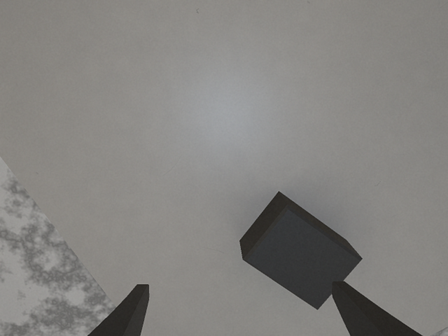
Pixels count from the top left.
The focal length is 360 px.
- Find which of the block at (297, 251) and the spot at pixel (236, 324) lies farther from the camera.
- the spot at pixel (236, 324)
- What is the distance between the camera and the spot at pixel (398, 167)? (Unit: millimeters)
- 198mm
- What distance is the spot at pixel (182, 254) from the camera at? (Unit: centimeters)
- 20.6cm
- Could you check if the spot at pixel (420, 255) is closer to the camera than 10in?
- yes
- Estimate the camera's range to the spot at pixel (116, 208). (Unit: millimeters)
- 198mm
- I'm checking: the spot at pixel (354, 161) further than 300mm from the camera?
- no
